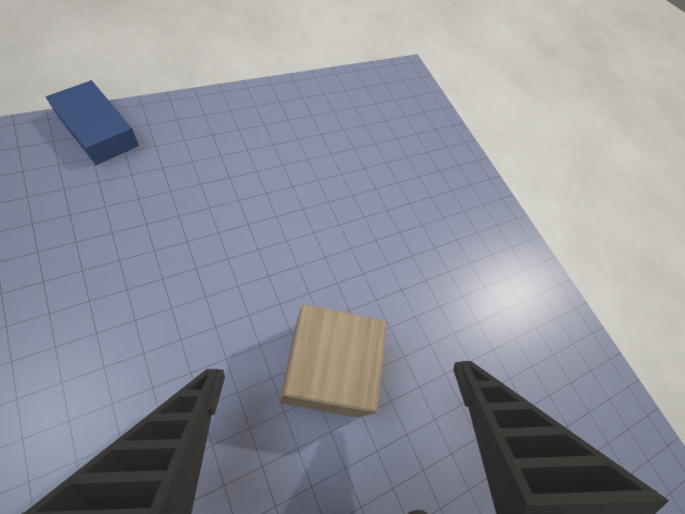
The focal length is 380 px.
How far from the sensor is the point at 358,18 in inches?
12.63

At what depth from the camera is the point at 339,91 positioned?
27.7cm

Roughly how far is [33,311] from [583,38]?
0.491m

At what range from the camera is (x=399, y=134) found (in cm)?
27.0

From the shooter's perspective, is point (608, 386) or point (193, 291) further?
point (608, 386)

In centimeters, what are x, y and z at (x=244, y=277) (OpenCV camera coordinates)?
(-5.2, 1.1, 20.4)

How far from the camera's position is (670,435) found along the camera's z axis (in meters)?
0.214

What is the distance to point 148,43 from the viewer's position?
0.264 meters

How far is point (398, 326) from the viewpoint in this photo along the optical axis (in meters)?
0.210

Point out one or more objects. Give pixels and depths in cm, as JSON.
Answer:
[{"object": "block", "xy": [335, 362], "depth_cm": 15.7}]

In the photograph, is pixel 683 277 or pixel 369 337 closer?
pixel 369 337

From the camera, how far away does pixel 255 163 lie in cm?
23.6

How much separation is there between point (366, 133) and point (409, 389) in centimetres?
16.8

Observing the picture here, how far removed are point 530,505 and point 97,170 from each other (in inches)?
9.61

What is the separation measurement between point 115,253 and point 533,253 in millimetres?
245

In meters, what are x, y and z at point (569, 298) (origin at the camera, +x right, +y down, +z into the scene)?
(0.142, 0.026, 0.239)

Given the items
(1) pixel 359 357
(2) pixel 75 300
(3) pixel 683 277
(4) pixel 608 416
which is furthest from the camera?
(3) pixel 683 277

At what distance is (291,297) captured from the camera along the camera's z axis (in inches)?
8.06
